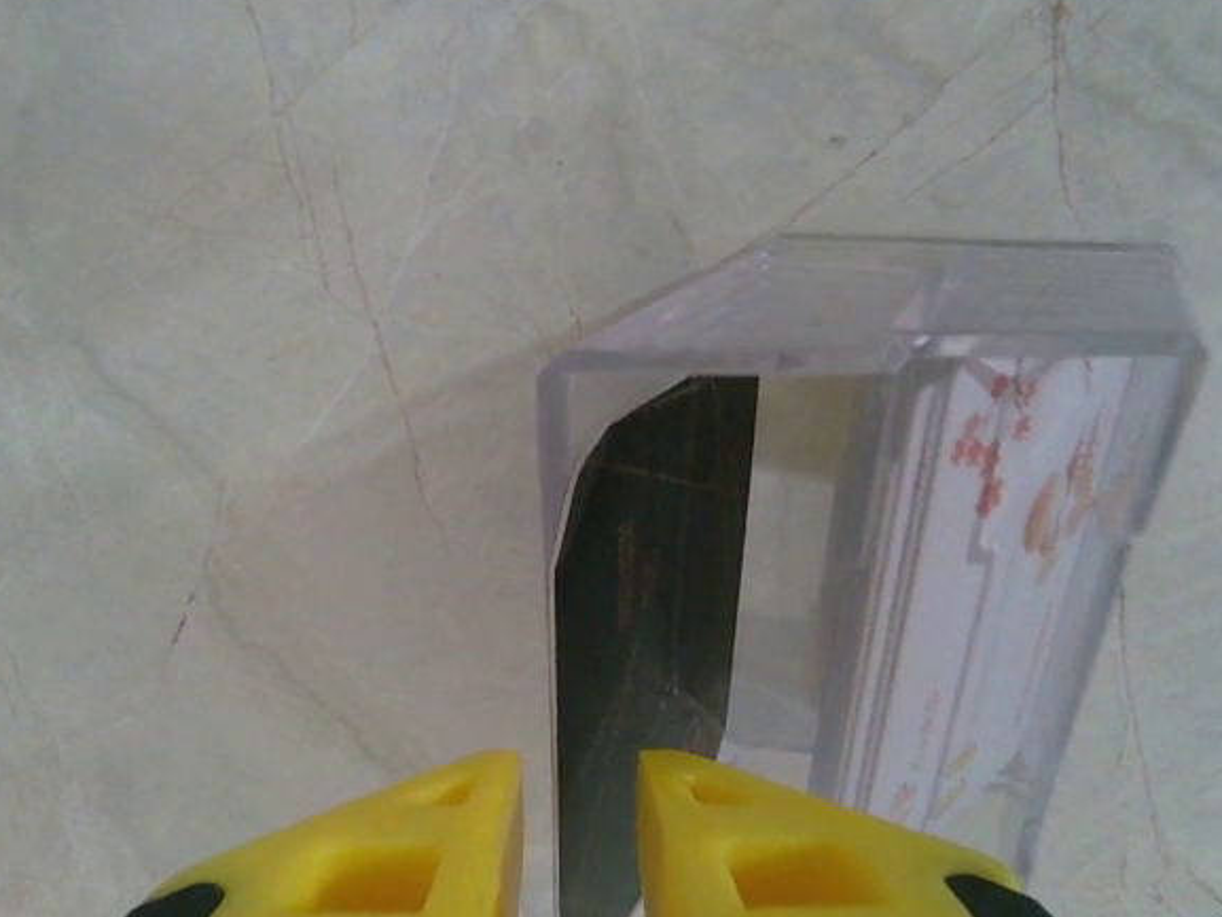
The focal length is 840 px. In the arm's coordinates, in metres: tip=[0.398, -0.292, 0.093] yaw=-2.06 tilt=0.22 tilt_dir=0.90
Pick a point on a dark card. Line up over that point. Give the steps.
Dark card: at (649, 583)
Where the gripper would land: (655, 517)
Gap right in the picture ≈ 0.004 m
Gap up in the picture ≈ 0.017 m, ignoring height (the point only appears below the landing spot because of the viewpoint)
Picture right, in the arm's axes = (cos(yaw), sin(yaw)) = (cos(-2.06), sin(-2.06)) = (-0.470, -0.883)
Picture up, in the arm's axes = (-sin(yaw), cos(yaw)) = (0.883, -0.470)
Move = gap right · picture right + gap up · picture up = 0.004 · (-0.470, -0.883) + 0.017 · (0.883, -0.470) = (0.013, -0.012) m
New position = tip + move = (0.398, -0.292) + (0.013, -0.012) = (0.411, -0.304) m
Length of the move = √(0.013² + (-0.012)²) = 0.018 m
Lined up to begin with (within 0.02 m)? 0.018 < 0.02, so yes
